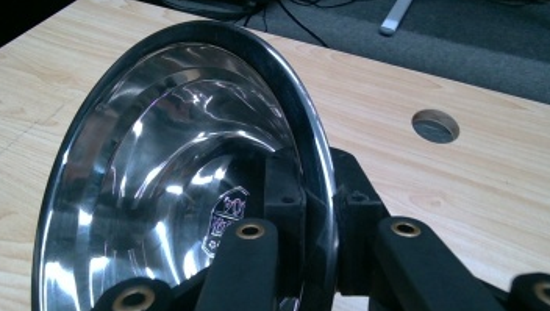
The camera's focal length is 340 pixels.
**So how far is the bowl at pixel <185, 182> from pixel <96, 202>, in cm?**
4.4 centimetres

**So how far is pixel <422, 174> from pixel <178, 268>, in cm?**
25.0 centimetres

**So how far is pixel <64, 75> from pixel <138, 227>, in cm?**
34.1 centimetres

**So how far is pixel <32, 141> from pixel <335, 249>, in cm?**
38.4 centimetres

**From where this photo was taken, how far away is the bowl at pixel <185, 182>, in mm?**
166 millimetres

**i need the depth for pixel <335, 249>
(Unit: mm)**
76 millimetres

